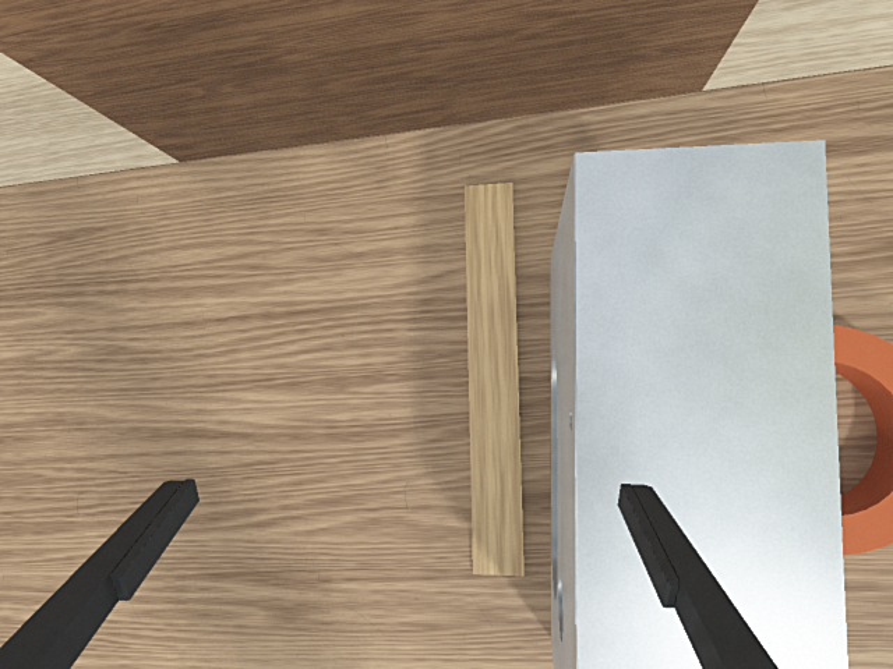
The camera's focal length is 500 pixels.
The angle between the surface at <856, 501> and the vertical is 0°.
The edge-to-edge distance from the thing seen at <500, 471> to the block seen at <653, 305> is 1.5 centimetres.
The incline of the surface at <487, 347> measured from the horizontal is 0°.
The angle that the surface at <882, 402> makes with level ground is 90°.
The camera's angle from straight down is 10°.
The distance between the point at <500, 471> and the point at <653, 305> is 16.8 centimetres.
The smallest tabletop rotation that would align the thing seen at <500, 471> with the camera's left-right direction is 89°.
